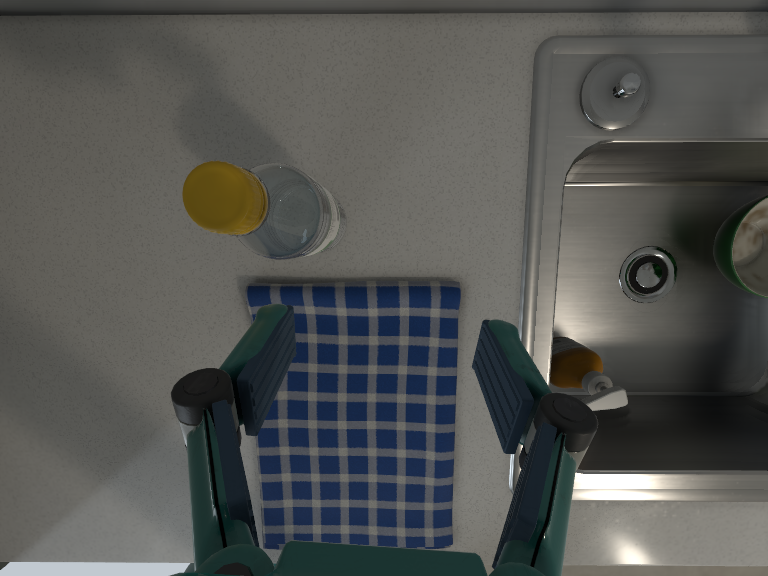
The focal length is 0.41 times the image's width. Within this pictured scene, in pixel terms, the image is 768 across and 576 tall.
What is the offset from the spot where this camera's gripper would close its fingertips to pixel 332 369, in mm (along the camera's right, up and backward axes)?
(-59, -68, -243)

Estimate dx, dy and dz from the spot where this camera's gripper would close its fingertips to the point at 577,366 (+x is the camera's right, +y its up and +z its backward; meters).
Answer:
(0.261, -0.083, -0.319)

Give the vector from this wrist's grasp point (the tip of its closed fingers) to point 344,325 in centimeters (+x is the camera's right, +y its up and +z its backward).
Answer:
(-4.4, -1.8, -23.5)

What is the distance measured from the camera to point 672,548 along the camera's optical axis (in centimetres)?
41.1

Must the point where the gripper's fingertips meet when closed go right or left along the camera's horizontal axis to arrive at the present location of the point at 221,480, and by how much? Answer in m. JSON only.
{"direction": "left", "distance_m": 0.035}

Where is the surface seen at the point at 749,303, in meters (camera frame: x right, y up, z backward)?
(0.588, -0.025, -0.538)

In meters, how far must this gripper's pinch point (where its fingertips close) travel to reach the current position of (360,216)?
0.245

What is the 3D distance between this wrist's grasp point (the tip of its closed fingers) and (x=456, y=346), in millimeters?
254

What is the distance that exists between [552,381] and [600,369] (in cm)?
6.3

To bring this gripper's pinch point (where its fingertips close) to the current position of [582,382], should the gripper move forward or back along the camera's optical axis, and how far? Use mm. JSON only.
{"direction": "forward", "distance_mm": 300}

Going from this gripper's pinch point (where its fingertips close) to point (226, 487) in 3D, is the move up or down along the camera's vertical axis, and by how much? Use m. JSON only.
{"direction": "down", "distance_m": 0.017}

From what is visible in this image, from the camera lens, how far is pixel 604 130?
340 mm

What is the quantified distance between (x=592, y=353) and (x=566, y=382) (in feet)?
0.186

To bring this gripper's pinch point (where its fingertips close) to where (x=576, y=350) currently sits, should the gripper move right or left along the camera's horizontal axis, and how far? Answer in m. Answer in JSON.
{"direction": "right", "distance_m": 0.275}

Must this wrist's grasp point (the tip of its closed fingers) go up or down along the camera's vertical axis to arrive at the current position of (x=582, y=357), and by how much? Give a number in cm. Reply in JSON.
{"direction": "down", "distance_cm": 7.3}

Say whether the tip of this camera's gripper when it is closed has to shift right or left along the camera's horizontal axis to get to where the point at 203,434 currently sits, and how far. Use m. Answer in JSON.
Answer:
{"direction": "left", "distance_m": 0.046}

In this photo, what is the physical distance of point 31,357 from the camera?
38.1 cm

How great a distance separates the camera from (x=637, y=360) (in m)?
0.553

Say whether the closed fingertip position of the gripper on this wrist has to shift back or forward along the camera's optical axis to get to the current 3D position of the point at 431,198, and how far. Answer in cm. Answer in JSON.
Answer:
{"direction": "forward", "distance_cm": 21.9}

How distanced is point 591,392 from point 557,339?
0.396ft
